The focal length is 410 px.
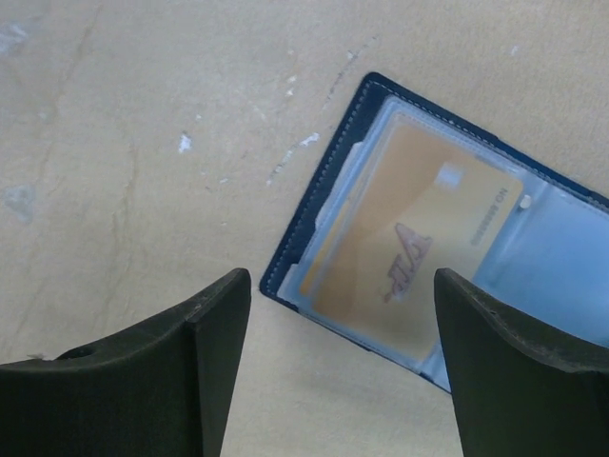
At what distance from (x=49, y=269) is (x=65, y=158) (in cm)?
5.4

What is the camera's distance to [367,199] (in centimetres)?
16.7

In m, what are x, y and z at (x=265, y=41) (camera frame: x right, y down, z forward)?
(-0.015, -0.075, 0.169)

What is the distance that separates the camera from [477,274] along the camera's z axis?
16.0 centimetres

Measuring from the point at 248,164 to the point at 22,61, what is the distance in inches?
4.23

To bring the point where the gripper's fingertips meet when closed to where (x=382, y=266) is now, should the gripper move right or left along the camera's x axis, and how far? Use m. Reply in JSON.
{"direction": "right", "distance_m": 0.019}

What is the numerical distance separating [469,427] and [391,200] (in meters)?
0.09

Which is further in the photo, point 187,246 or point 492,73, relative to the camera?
point 187,246

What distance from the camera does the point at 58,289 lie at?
207mm

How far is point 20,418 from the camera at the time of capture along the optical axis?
0.05 m

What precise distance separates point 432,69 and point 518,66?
0.108ft

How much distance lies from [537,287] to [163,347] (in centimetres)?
13.9

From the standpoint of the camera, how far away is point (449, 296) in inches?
4.84

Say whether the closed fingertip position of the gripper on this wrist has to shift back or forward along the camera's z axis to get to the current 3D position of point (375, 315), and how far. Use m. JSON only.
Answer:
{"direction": "forward", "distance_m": 0.023}

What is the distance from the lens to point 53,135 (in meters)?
0.19

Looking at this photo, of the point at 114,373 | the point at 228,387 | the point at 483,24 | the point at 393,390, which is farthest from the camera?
the point at 393,390

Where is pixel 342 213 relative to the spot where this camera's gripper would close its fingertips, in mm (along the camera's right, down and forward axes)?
(2, -24, 22)

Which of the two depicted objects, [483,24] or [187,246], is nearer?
[483,24]

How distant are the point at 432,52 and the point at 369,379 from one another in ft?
0.47

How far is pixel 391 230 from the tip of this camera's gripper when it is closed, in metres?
0.03

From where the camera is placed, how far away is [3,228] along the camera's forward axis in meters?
0.21

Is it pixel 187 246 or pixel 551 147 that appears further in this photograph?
pixel 187 246

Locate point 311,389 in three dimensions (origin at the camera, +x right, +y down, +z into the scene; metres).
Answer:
(0.004, 0.076, 0.193)

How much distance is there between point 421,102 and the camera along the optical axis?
6.32 inches

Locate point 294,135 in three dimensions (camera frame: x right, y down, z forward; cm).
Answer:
(-0.4, -3.8, 17.3)

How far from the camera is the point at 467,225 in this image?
0.16 meters

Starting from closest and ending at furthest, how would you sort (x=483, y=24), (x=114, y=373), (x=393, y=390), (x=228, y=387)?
(x=114, y=373), (x=228, y=387), (x=483, y=24), (x=393, y=390)
